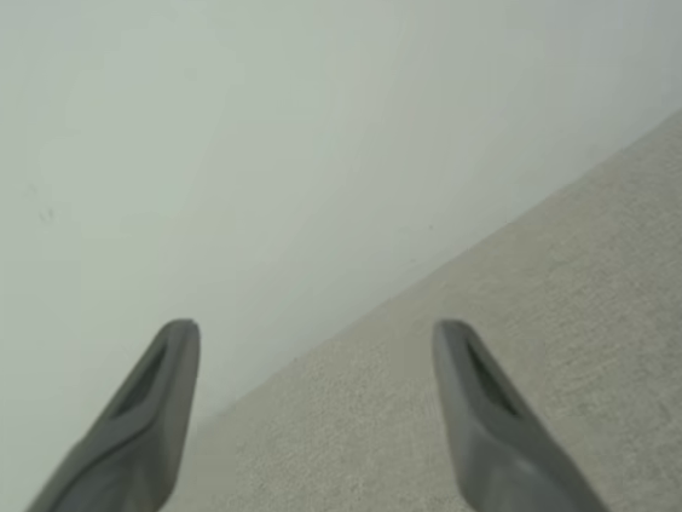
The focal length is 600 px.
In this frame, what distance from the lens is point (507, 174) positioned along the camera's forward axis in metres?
0.595

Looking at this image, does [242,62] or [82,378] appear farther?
[82,378]

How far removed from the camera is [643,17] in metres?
0.529

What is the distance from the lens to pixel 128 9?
54.8cm

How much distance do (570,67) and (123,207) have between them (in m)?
0.462

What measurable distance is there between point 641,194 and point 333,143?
0.308m

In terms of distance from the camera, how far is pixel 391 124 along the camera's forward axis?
0.581 metres

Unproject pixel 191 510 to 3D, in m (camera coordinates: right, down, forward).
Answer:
(-0.110, 0.187, 0.416)

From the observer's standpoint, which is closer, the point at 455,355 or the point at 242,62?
the point at 455,355

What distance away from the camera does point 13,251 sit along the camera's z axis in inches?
26.21

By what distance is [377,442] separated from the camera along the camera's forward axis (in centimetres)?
33.2

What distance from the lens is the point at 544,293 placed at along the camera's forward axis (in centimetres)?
34.0

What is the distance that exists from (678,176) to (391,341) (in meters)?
0.202

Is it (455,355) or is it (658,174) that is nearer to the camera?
(455,355)

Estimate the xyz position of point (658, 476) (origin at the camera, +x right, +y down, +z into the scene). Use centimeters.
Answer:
(11.5, 8.0, 21.2)

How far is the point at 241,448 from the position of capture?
1.456 ft

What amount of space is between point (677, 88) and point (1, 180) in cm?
68.0

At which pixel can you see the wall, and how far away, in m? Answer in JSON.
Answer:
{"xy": [22, 57], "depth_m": 0.572}
